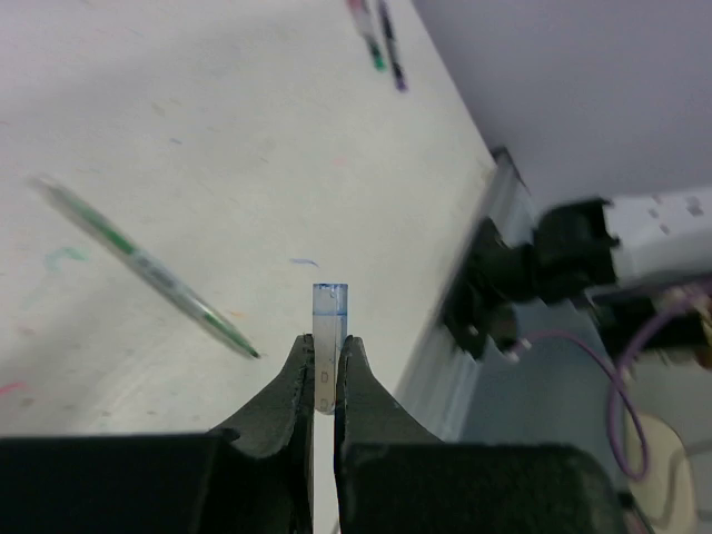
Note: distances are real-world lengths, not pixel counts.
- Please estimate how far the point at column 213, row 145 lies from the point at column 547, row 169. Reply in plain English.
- Around 579 millimetres, point to point.
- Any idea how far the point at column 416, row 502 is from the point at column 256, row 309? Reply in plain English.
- Looks like 254 millimetres.
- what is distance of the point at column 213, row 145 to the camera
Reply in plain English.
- That's 279 millimetres.
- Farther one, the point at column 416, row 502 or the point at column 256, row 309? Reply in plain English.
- Probably the point at column 256, row 309.
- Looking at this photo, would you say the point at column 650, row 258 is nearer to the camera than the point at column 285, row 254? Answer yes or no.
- no
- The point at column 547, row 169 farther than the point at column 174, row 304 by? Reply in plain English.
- Around 460 millimetres deeper.
